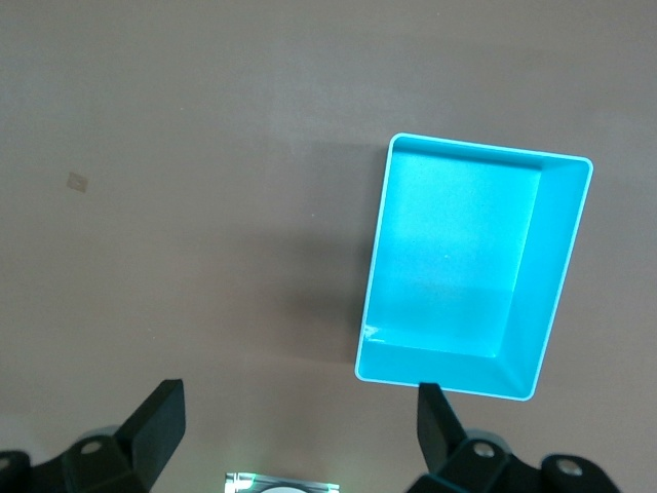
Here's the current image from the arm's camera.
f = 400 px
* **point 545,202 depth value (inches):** 21.4
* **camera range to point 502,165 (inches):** 22.1
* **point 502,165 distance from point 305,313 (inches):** 14.3
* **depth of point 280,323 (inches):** 24.5
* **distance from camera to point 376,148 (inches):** 22.1
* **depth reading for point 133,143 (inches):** 22.4
